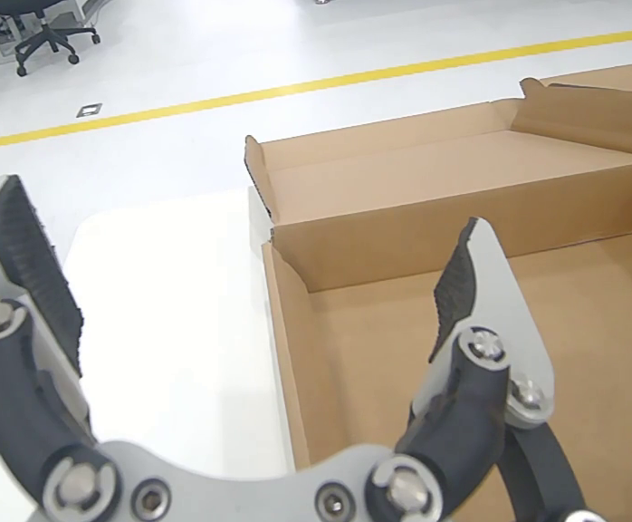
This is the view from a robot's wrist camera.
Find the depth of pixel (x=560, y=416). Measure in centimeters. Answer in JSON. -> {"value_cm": 30.2}
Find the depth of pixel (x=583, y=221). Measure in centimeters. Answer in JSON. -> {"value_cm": 38.3}
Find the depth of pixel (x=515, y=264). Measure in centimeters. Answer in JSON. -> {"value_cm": 38.6}
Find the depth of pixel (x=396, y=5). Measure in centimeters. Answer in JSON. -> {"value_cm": 258.7}
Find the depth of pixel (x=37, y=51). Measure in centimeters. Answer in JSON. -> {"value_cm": 267.9}
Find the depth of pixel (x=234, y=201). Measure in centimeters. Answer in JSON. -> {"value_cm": 47.7}
